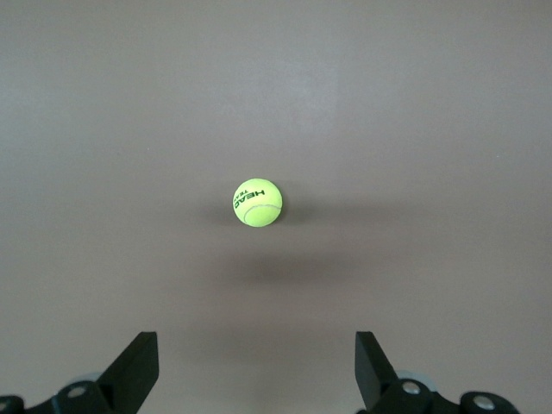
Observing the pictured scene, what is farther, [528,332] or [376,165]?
[528,332]

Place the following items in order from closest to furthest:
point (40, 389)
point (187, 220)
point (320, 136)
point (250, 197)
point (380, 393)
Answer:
point (380, 393) < point (250, 197) < point (320, 136) < point (187, 220) < point (40, 389)

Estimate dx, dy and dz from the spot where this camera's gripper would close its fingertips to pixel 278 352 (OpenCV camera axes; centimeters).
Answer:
(0.9, 16.6, 37.4)

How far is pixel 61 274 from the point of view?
53.3 centimetres

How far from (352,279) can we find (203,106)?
1.094ft

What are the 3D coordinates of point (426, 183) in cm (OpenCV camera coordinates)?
(20.9, -3.9, 47.2)

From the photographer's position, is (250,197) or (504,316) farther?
(504,316)

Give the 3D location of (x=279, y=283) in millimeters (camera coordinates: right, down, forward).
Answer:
(1, 112, 515)

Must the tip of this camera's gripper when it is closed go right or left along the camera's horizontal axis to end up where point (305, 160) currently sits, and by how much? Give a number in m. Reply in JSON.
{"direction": "right", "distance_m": 0.049}

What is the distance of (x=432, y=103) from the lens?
45.0cm

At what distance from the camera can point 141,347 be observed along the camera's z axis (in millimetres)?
135

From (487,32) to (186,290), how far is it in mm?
556

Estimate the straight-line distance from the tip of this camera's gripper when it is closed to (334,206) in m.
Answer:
0.341

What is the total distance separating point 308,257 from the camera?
0.504 meters

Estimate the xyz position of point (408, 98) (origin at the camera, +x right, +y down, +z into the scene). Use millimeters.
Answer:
(176, -152, 451)

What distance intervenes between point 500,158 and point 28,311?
76.7cm

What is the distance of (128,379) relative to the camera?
122 millimetres

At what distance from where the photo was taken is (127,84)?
0.468m

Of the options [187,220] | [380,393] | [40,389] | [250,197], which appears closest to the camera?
[380,393]

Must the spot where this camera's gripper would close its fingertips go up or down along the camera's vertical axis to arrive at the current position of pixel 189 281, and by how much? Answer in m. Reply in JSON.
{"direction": "down", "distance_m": 0.049}

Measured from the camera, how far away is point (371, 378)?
121mm

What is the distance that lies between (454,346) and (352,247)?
0.750ft

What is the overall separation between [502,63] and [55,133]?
0.630 meters

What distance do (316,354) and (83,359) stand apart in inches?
15.54

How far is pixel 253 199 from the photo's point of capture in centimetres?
43.1

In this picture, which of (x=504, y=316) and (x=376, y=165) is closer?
(x=376, y=165)

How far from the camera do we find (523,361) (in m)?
0.517
